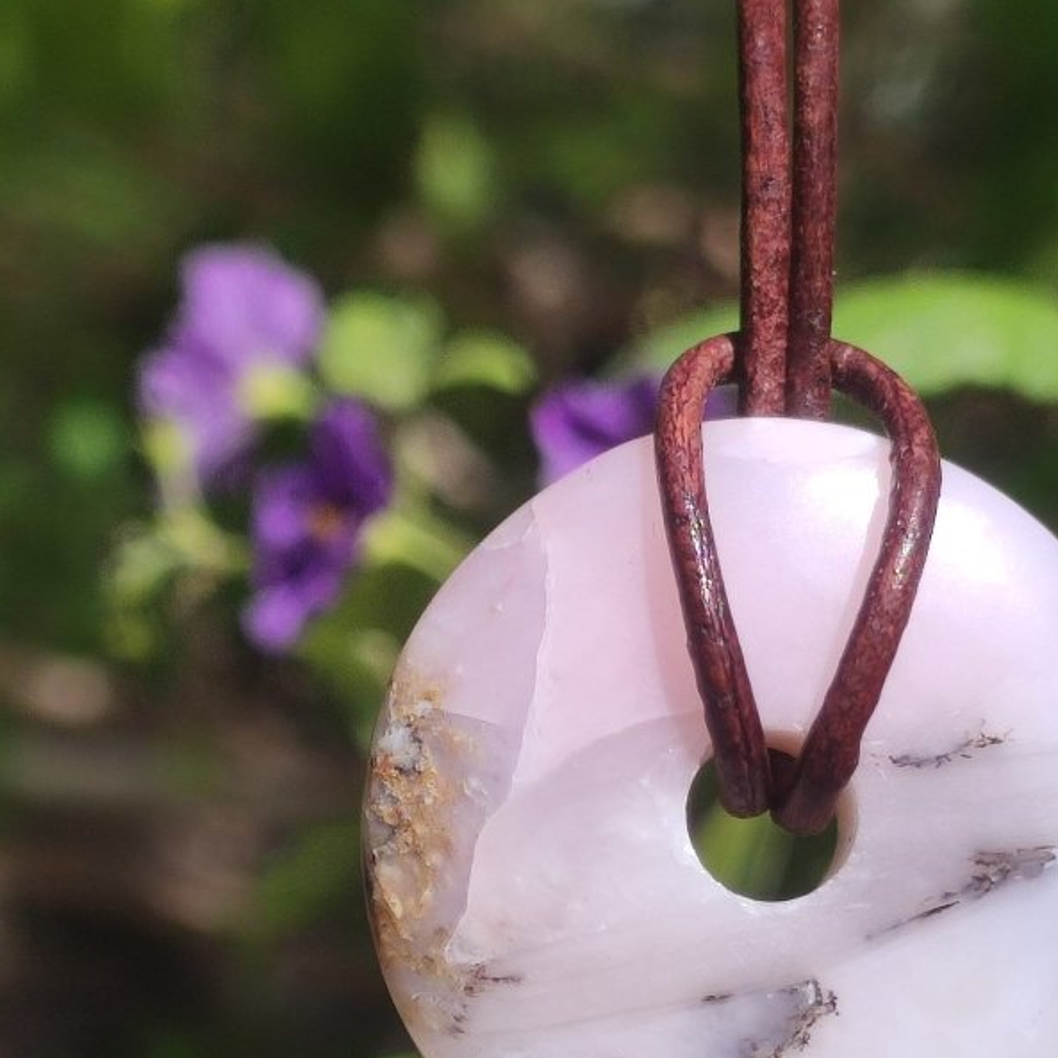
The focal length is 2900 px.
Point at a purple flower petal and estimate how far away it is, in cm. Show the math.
Pixel: (314, 525)
Edges: (261, 648), (363, 407)
Size in the image = sqrt((363 - 261)**2 + (648 - 407)**2) = 262 px
Actual size ~ 1.9 cm
Depth = focal length * actual size / size in the image = 2900 * 1.9 / 262 = 21.0 cm
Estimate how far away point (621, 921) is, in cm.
14.8
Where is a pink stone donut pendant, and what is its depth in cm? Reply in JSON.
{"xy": [707, 971], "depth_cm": 14.8}
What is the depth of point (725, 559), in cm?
14.6
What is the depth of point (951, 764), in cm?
14.9
